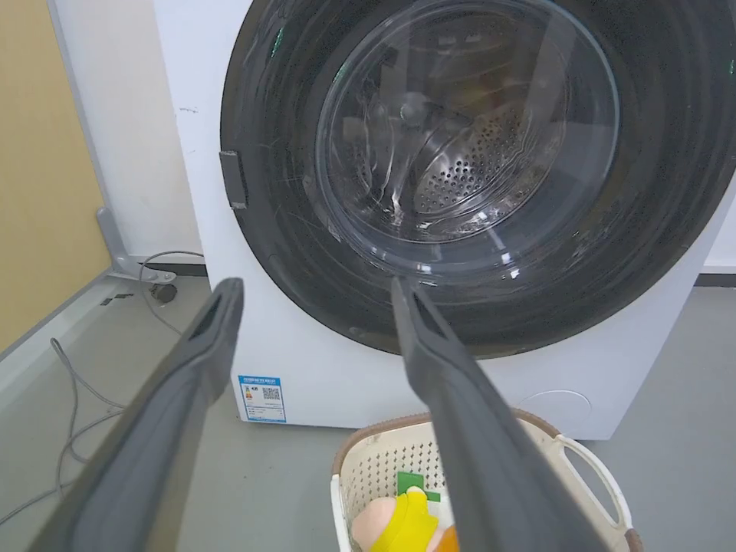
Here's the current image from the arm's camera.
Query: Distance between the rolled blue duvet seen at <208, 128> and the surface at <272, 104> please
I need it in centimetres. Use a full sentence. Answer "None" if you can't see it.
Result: None
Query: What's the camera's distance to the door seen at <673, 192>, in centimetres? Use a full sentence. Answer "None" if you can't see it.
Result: The scene depth at the door seen at <673, 192> is 38.6 cm.
